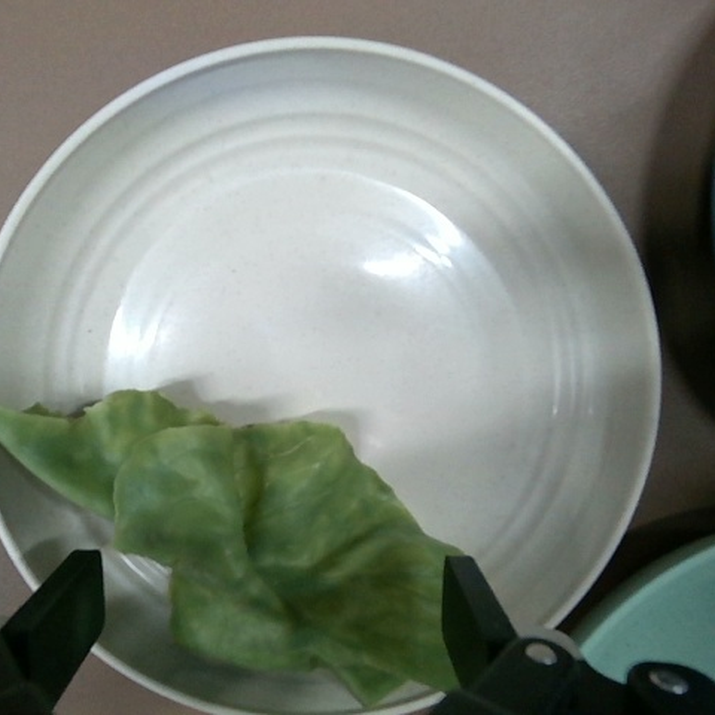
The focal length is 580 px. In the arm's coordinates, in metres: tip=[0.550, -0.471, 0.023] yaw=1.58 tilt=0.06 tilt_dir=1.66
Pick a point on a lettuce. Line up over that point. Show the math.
Lettuce: pixel (277, 553)
Spot straight below the gripper: (273, 582)
Gap right in the picture ≈ 0.001 m
Gap up in the picture ≈ 0.010 m
Picture right, in the arm's axes = (cos(yaw), sin(yaw)) = (cos(1.58), sin(1.58)) = (-0.009, 1.000)
Picture up, in the arm's axes = (-sin(yaw), cos(yaw)) = (-1.000, -0.009)
Move = gap right × picture right + gap up × picture up = 0.001 × (-0.009, 1.000) + 0.010 × (-1.000, -0.009) = (-0.010, 0.001) m
New position = tip + move = (0.550, -0.471) + (-0.010, 0.001) = (0.540, -0.470) m
Distance to move = √((-0.010)² + 0.001²) = 0.010 m
Lined up before moving (within 0.02 m)? 0.010 < 0.02, so yes
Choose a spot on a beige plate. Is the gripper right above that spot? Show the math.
Beige plate: pixel (24, 268)
Spot straight below the gripper: (273, 582)
Gap right in the picture ≈ -0.067 m
Gap up in the picture ≈ 0.090 m
Picture right, in the arm's axes = (cos(yaw), sin(yaw)) = (cos(1.58), sin(1.58)) = (-0.009, 1.000)
Picture up, in the arm's axes = (-sin(yaw), cos(yaw)) = (-1.000, -0.009)
Move = gap right × picture right + gap up × picture up = -0.067 × (-0.009, 1.000) + 0.090 × (-1.000, -0.009) = (-0.089, -0.068) m
New position = tip + move = (0.550, -0.471) + (-0.089, -0.068) = (0.461, -0.539) m
Distance to move = √((-0.089)² + (-0.068)²) = 0.112 m
Lined up (within 0.02 m)? 0.112 ≥ 0.02, so no
